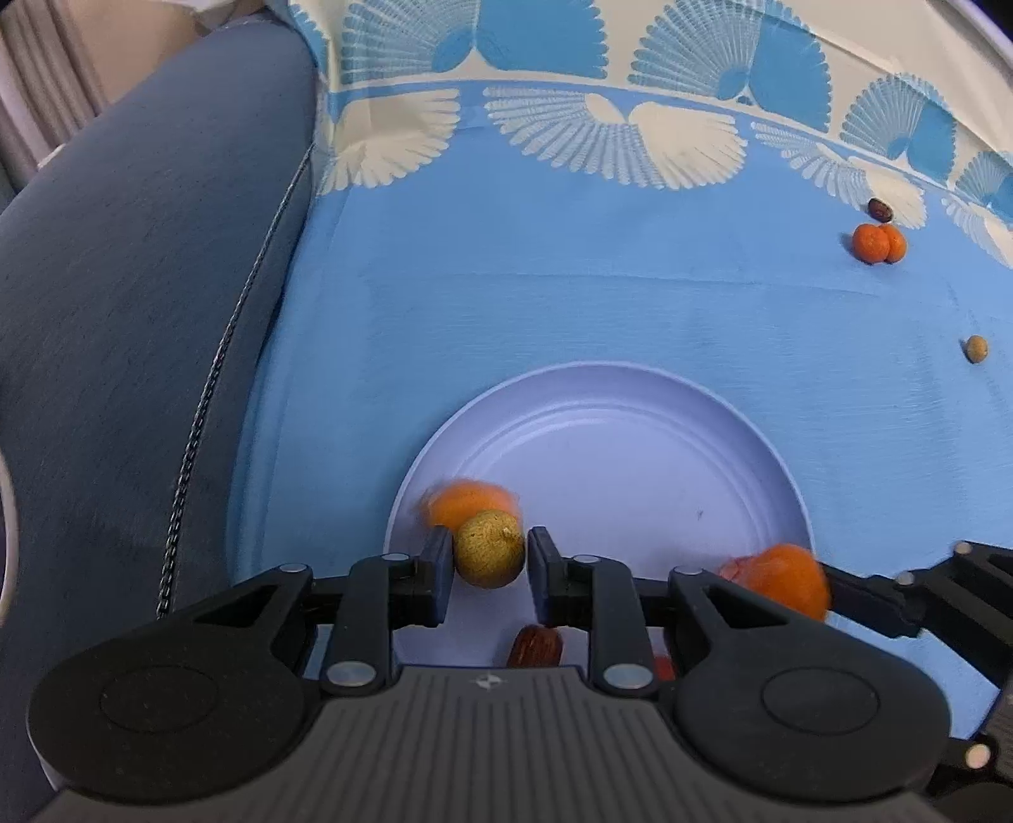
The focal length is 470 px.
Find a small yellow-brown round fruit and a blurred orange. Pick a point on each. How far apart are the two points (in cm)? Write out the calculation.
Small yellow-brown round fruit: pixel (491, 549), depth ≈ 16.1 cm
Blurred orange: pixel (469, 501), depth ≈ 18.6 cm
Gap in the image plane ≈ 1.6 cm
Depth gap = 18.6 - 16.1 = 2.5 cm
Straight-line distance = √(gap in the image plane² + depth gap²) = √(1.6² + 2.5²) = 3.0 cm
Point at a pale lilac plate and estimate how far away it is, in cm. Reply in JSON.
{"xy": [634, 456], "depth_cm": 22.9}
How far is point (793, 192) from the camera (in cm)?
35.6
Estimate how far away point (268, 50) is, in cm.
28.2
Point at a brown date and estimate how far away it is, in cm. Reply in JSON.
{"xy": [535, 646], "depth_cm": 17.7}
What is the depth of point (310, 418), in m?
0.245
